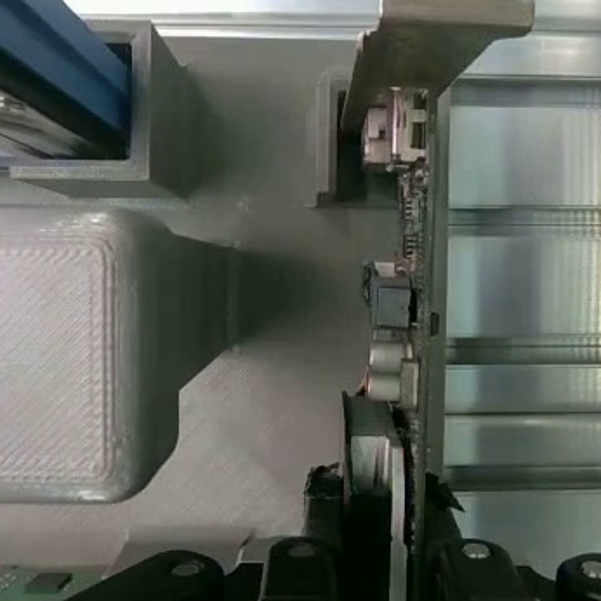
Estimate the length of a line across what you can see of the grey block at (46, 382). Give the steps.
True span ≈ 2.7 cm
Edge pixels: (46, 209), (46, 502)
Span in pixels = 502 - 209 = 293 px
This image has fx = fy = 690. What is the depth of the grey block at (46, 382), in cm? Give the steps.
Depth = focal length × true span / span in pixels = 690 × 2.7 / 293 = 6.4 cm
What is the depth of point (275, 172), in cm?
20.2
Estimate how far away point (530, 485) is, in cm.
21.5
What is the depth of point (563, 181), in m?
0.211
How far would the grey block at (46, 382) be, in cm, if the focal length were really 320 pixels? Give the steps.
Depth = focal length × true span / span in pixels = 320 × 2.7 / 293 = 2.9 cm
